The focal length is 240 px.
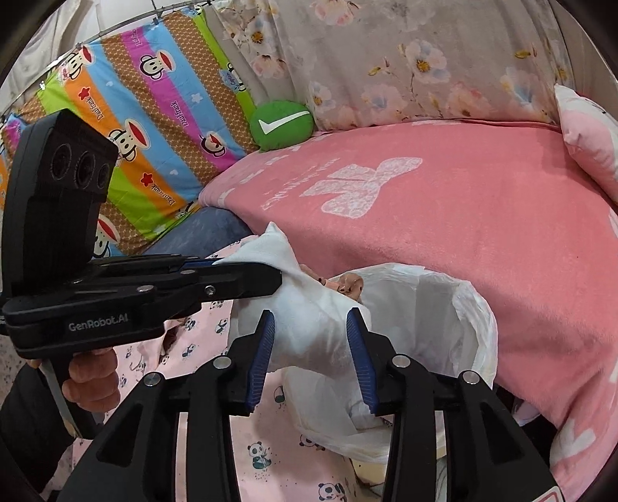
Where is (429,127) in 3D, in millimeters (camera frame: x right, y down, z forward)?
(400, -447, 645)

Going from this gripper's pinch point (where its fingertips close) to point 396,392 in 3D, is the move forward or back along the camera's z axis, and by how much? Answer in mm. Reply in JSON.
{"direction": "back", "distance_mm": 62}

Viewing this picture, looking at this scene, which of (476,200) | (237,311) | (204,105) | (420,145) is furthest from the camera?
(204,105)

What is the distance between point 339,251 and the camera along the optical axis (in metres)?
0.42

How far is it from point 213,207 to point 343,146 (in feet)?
2.04

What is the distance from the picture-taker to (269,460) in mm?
186

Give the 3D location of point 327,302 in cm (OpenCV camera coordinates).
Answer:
(1.0, 2.4, 13.3)

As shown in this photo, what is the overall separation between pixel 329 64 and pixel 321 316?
42.26 inches

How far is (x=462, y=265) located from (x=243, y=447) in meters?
0.34

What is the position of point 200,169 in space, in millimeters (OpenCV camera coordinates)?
(-553, -452, 1050)

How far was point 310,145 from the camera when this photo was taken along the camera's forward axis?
0.95 metres

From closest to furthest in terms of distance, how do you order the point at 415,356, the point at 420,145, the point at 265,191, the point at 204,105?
the point at 415,356 → the point at 420,145 → the point at 265,191 → the point at 204,105

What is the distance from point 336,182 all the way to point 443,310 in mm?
380

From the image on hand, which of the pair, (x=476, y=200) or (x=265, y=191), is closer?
(x=476, y=200)

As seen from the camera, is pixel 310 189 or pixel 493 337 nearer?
pixel 493 337

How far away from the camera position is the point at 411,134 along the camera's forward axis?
0.64m

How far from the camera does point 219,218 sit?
0.86 meters

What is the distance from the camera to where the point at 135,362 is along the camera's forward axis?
381 mm

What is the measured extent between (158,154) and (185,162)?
0.15m

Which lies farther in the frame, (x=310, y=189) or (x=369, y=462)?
(x=310, y=189)

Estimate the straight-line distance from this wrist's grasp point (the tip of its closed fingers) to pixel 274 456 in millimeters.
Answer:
187

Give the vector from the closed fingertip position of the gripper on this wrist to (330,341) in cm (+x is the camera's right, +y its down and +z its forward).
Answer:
(1.0, 1.0, 0.0)

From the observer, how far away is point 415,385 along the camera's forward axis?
0.214 ft

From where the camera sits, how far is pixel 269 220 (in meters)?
0.57

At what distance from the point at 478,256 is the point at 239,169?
1.11 m

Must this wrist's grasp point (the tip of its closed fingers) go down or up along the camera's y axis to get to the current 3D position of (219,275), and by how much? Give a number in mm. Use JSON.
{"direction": "up", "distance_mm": 29}

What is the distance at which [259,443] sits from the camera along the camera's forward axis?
207 mm
